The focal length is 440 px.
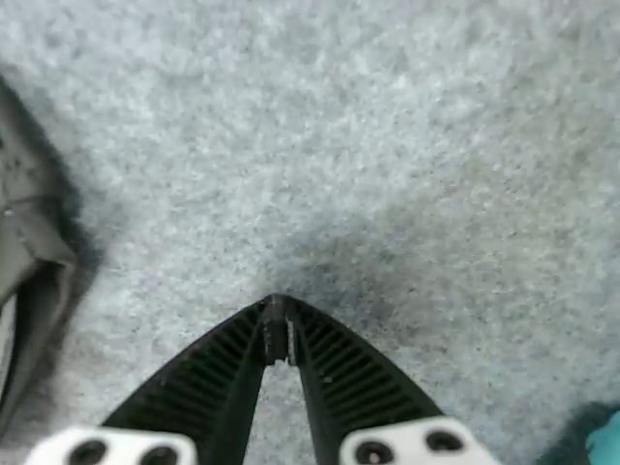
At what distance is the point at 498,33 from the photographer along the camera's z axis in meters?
0.093

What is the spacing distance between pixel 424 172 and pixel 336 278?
0.115ft

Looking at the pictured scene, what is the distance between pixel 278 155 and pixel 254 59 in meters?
0.022

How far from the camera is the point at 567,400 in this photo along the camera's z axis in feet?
0.419

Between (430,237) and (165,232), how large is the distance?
0.221 feet

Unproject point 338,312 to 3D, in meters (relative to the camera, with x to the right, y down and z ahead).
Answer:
(0.010, 0.023, 0.120)

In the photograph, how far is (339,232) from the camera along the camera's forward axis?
112mm

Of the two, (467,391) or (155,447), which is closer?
(155,447)

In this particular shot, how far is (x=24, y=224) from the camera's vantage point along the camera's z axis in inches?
3.68

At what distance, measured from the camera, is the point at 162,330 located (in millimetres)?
124

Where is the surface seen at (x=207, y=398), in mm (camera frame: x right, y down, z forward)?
(-18, 33, 85)

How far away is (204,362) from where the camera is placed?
0.308 ft

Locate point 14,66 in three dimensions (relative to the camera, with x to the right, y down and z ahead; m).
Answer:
(-0.063, -0.035, 0.097)

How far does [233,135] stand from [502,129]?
6.1 centimetres

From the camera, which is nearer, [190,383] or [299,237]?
[190,383]

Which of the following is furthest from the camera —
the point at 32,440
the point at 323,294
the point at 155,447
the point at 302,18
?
the point at 32,440

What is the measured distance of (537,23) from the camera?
90 mm

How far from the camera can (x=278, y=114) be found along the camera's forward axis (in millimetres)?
102

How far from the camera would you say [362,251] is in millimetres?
113

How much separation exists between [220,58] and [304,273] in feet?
0.183

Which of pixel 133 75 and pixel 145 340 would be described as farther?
pixel 145 340

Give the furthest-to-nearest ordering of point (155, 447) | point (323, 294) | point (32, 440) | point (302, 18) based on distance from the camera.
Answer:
point (32, 440)
point (323, 294)
point (302, 18)
point (155, 447)
